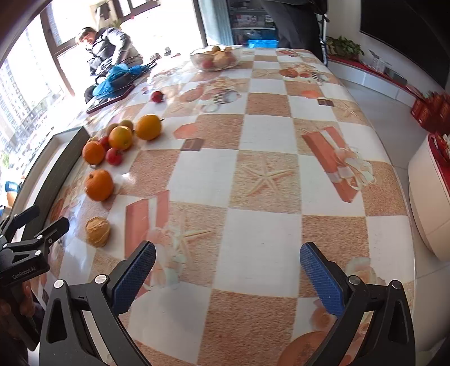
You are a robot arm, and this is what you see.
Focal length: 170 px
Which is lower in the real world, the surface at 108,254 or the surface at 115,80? the surface at 108,254
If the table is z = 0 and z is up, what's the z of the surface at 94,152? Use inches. 0.9 inches
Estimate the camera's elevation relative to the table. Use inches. 5.0 inches
